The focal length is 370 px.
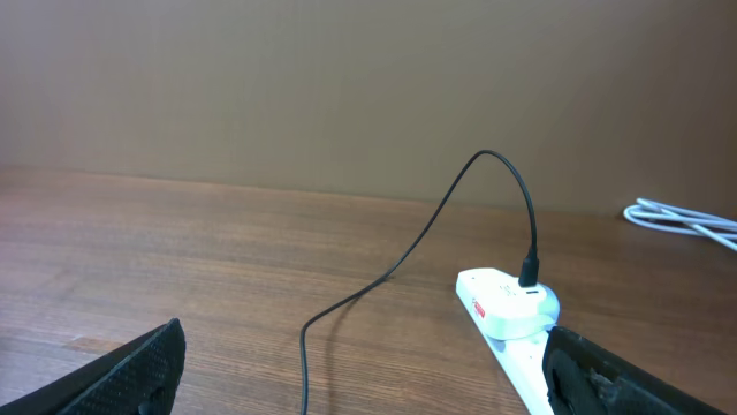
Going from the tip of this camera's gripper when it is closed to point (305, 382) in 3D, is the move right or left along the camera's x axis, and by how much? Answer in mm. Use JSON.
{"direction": "left", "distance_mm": 47}

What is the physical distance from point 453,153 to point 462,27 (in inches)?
7.09

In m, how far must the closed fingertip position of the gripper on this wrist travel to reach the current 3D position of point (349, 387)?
0.230

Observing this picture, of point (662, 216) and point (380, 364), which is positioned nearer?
point (380, 364)

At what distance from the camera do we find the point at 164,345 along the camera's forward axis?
0.085 m

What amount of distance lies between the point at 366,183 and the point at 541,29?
0.334 metres

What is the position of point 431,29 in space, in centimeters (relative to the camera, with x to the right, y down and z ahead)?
(9.2, -24.4, 51.3)

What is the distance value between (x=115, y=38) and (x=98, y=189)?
252mm

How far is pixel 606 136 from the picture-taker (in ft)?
1.761

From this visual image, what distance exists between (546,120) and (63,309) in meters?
0.634

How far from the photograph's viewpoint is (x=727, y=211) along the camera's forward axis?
55.5 centimetres

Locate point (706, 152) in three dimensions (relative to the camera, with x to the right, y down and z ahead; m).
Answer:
(0.484, -0.076, 0.524)

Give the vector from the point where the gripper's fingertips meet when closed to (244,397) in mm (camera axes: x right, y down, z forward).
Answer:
(-93, 113, 193)

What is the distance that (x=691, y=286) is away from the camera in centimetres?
42.5

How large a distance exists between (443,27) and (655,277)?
41.3 cm

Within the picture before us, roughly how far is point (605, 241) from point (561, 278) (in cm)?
13.5

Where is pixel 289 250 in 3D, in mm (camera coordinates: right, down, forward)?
(-97, 57, 480)

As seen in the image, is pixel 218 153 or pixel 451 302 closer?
pixel 451 302

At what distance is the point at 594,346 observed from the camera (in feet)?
0.259

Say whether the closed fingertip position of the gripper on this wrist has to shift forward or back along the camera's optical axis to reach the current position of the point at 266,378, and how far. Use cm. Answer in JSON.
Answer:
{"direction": "forward", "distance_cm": 20.8}

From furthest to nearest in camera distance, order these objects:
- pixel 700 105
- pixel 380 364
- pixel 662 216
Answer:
pixel 662 216, pixel 700 105, pixel 380 364

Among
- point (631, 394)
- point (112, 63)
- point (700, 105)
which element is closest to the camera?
point (631, 394)

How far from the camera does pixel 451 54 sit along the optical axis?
20.60 inches

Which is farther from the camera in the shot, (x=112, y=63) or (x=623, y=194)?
(x=112, y=63)

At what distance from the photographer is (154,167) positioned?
0.686 m

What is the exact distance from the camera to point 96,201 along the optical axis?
601 mm

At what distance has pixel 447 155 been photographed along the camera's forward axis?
58.7 cm
